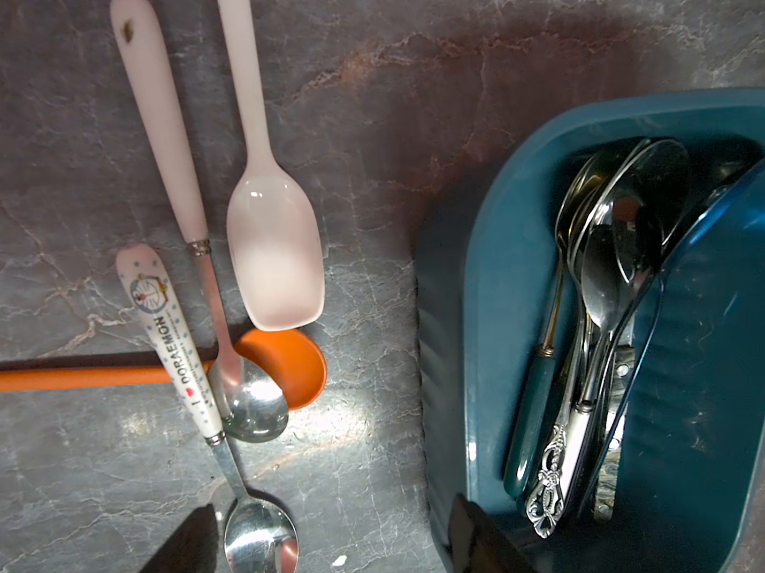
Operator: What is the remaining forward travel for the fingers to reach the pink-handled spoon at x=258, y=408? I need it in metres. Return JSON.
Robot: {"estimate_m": 0.068}
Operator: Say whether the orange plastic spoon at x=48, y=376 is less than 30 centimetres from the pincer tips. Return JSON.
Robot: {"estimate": true}
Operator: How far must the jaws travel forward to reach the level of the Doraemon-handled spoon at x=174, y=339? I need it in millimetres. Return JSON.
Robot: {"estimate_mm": 59}
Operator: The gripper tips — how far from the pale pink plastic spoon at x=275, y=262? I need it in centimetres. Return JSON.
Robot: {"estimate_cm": 9.5}
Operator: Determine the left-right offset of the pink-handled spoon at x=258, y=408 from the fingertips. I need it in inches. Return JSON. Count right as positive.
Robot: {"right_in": -1.4}
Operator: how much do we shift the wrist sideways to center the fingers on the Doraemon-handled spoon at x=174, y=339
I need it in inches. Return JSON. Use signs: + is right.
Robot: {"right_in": -2.5}
